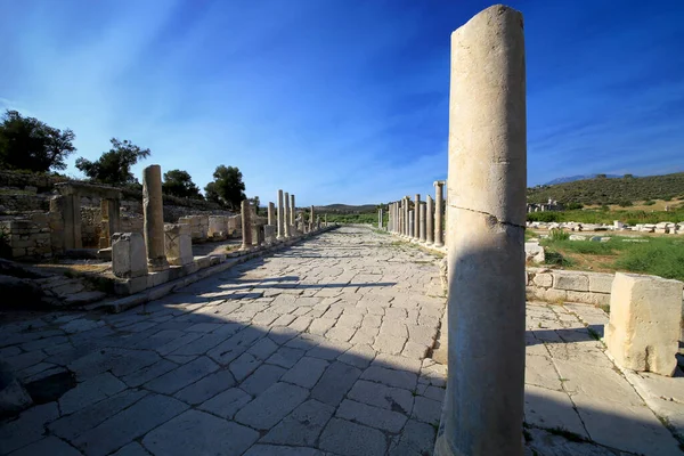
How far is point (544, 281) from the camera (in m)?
5.203
